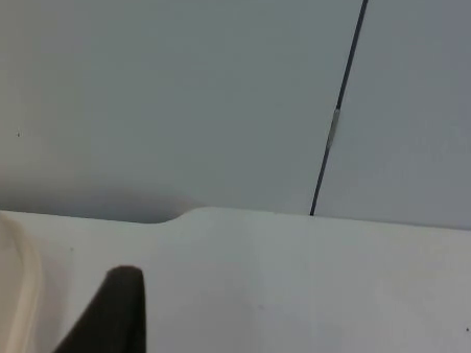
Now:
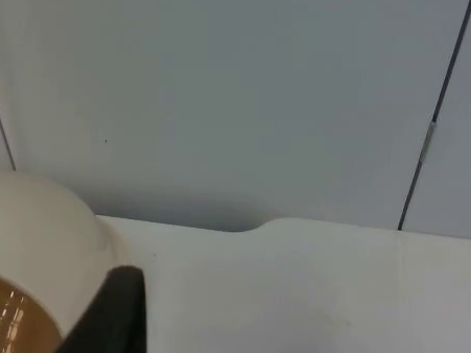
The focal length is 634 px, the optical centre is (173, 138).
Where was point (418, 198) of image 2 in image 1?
[327, 184]
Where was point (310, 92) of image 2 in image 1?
[219, 82]
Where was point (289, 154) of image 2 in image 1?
[203, 144]
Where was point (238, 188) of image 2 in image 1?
[155, 179]
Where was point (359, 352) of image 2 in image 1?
[272, 335]
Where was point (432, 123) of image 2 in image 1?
[337, 110]
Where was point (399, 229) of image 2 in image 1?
[311, 214]
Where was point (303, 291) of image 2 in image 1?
[219, 279]
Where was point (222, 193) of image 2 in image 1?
[140, 185]
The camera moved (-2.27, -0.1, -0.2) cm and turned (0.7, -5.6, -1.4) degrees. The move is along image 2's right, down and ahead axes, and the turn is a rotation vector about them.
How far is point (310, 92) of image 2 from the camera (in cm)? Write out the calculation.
Match in image 1: (219, 82)
Lens distortion: small
With the camera's turn undone = (219, 82) rotated by (-0.7, 5.6, 1.4) degrees = (283, 91)
Parallax in x = 283 - 310 = -27 px
Pixels from centre = 283 - 173 = 110 px
Depth = (focal length * move right - pixels from centre * move ahead) / parallax = (634 * (-2.27) - 110 * (-0.2)) / (-27) = (-1439.18 - (-22)) / (-27) = -1417.18 / (-27) = 52.5 cm
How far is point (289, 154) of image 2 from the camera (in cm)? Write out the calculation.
Match in image 1: (203, 144)
Lens distortion: small
With the camera's turn undone = (203, 144) rotated by (-0.7, 5.6, 1.4) degrees = (265, 153)
Parallax in x = 265 - 289 = -24 px
Pixels from centre = 265 - 173 = 92 px
Depth = (focal length * move right - pixels from centre * move ahead) / parallax = (634 * (-2.27) - 92 * (-0.2)) / (-24) = (-1439.18 - (-18.4)) / (-24) = -1420.78 / (-24) = 59.2 cm
